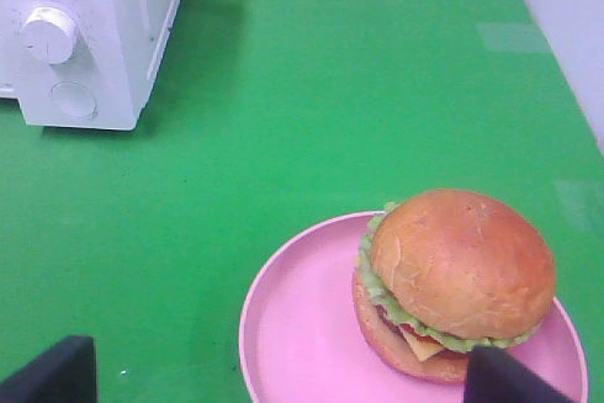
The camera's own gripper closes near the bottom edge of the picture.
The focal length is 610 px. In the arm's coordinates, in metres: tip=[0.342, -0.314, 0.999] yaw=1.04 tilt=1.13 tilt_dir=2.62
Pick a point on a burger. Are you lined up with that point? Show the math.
Burger: at (459, 280)
Where the gripper would land if lowered vertically: below the picture
Gap right in the picture ≈ 0.093 m
Gap up in the picture ≈ 0.143 m
Picture right, in the arm's axes = (cos(yaw), sin(yaw)) = (cos(1.04), sin(1.04)) = (0.506, 0.862)
Picture up, in the arm's axes = (-sin(yaw), cos(yaw)) = (-0.862, 0.506)
Move = gap right × picture right + gap up × picture up = 0.093 × (0.506, 0.862) + 0.143 × (-0.862, 0.506) = (-0.076, 0.153) m
Goal = tip + move = (0.342, -0.314) + (-0.076, 0.153) = (0.266, -0.161) m
Distance to move = √((-0.076)² + 0.153²) = 0.171 m
Lined up (within 0.02 m)? 0.171 ≥ 0.02, so no
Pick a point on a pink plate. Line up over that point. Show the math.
Pink plate: at (312, 394)
Where the gripper would land if lowered vertically: below the picture
Gap right in the picture ≈ 0.017 m
Gap up in the picture ≈ 0.123 m
Picture right, in the arm's axes = (cos(yaw), sin(yaw)) = (cos(1.04), sin(1.04)) = (0.506, 0.862)
Picture up, in the arm's axes = (-sin(yaw), cos(yaw)) = (-0.862, 0.506)
Move = gap right × picture right + gap up × picture up = 0.017 × (0.506, 0.862) + 0.123 × (-0.862, 0.506) = (-0.097, 0.077) m
Goal = tip + move = (0.342, -0.314) + (-0.097, 0.077) = (0.245, -0.237) m
Distance to move = √((-0.097)² + 0.077²) = 0.124 m
Lined up already (within 0.02 m)? 0.124 ≥ 0.02, so no
